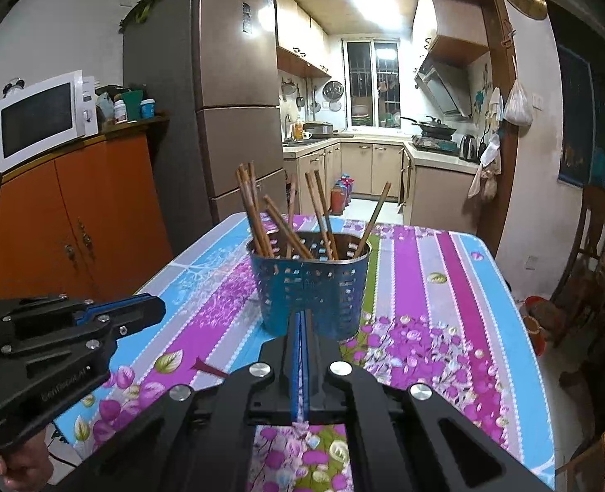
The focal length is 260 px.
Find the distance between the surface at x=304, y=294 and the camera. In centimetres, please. 31.2
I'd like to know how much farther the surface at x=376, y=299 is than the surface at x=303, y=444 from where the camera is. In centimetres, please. 21.1
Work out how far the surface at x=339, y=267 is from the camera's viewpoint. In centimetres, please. 28.3
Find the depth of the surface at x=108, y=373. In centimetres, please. 8.2
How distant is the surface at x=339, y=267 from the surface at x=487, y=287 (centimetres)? 37.2
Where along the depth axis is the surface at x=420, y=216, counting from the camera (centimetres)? 161.4
